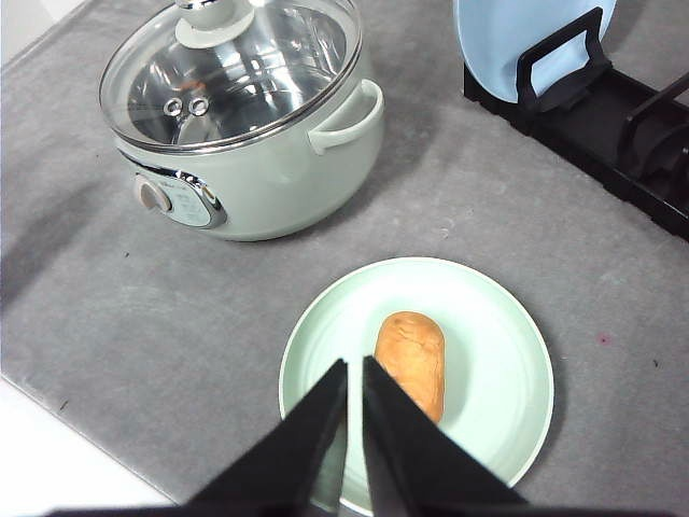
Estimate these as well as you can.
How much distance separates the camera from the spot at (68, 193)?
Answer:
57.6 cm
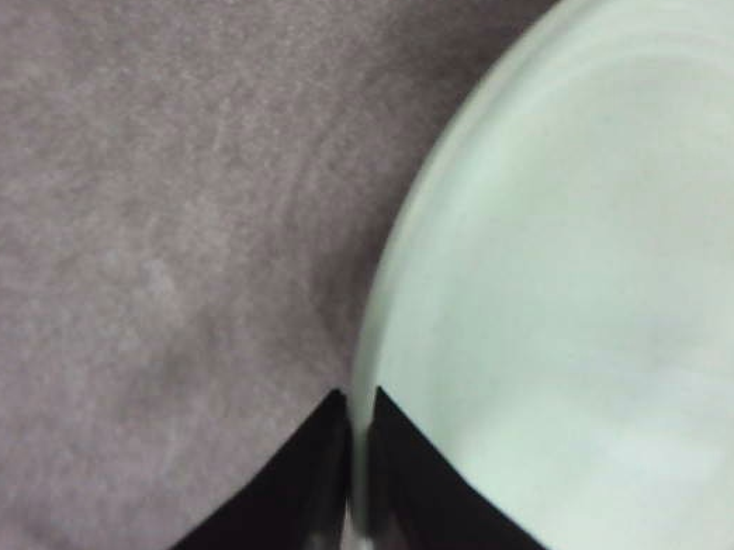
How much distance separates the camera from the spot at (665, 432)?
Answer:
17.9 cm
